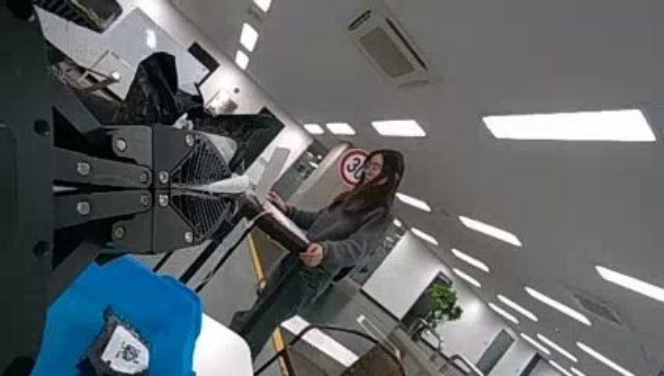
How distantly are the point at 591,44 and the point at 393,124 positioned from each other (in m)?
2.761

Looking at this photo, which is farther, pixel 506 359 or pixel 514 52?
pixel 506 359

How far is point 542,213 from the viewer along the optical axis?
12.239 feet

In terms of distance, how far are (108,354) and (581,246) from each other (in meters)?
4.418

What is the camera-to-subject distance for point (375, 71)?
3883 mm

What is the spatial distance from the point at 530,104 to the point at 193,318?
110.55 inches

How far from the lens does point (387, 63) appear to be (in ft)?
11.629

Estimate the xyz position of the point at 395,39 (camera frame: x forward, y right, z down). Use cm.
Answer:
(314.0, 54.4, -136.2)

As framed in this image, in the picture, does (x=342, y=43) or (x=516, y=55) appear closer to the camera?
(x=516, y=55)

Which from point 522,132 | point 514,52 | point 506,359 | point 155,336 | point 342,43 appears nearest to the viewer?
point 155,336

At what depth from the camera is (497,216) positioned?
4574mm

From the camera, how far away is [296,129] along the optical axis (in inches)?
302.22

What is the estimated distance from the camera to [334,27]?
146.57 inches

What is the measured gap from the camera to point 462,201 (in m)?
4.976

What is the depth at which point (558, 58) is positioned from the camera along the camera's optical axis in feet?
6.938

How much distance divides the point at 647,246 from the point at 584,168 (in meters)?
0.982

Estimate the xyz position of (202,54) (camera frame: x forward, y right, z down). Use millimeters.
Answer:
(6820, -2699, -2679)

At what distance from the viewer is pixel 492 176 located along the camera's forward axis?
3.862 meters

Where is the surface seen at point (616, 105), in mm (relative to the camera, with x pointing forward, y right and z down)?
(2084, 1730, -502)

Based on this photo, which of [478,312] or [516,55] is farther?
[478,312]

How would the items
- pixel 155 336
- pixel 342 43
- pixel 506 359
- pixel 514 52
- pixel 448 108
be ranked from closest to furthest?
pixel 155 336 < pixel 514 52 < pixel 448 108 < pixel 342 43 < pixel 506 359

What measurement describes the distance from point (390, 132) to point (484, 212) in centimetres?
171.9

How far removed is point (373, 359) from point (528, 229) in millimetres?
3165
